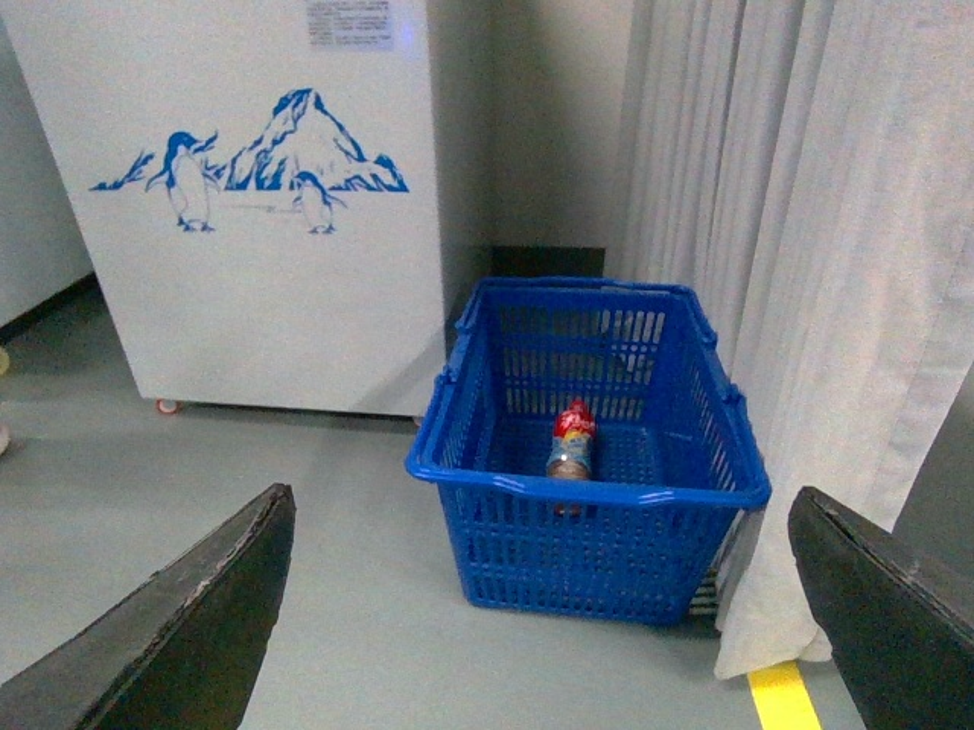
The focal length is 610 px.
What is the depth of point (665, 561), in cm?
61.2
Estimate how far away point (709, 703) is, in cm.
62.3
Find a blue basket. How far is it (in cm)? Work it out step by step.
Location: (617, 546)
Edge pixels: (421, 429), (761, 465)
Apparent size = √((761 − 421)² + (465 − 429)²) = 342 px
Real size ≈ 32.3 cm
Distance from the camera = focal length × real size / apparent size = 610 × 32.3 / 342 = 57.6 cm
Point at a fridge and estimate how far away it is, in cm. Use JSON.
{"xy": [271, 160], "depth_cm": 73.8}
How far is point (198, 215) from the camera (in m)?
0.789
